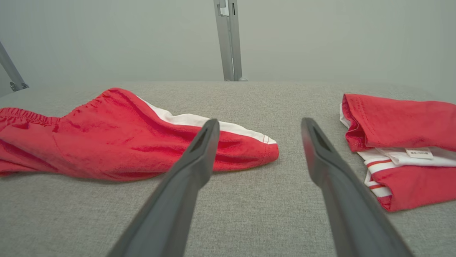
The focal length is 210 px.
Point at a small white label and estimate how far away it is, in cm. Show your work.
Location: (420, 153)
Edges: (407, 153), (431, 153)
Size in pixels = 431 - 407 = 24 px
True size ~ 2.7 cm
Depth = focal length * true size / size in pixels = 210 * 2.7 / 24 = 23.6 cm
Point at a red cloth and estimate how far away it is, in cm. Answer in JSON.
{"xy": [392, 124], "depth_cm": 24.9}
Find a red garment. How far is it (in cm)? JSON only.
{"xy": [120, 139], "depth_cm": 25.8}
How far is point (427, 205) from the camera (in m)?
0.20
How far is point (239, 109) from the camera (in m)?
0.35
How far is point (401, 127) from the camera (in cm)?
24.1
